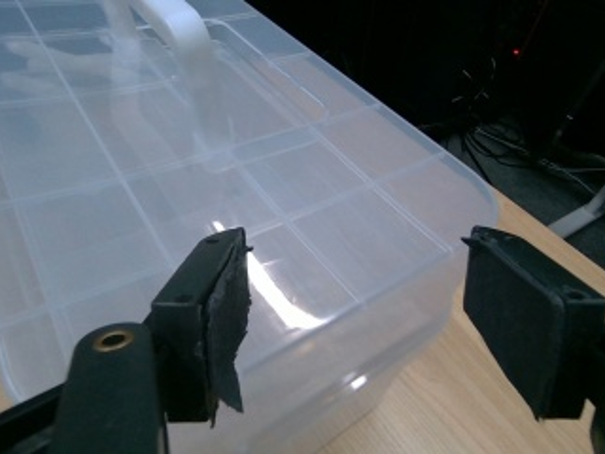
- Please estimate how far the spot at (479,409) lies from the spot at (454,82). [centimetres]
- 148.8 cm
- Depth to the spot at (110,333), please. [centimetres]
- 6.8 cm
- More than 200 cm between the camera and the spot at (598,61)? Write 1 for yes and 0 for no.
- 0
- What's the z-distance of the spot at (454,82) from the camera? [centimetres]
- 153.1 cm
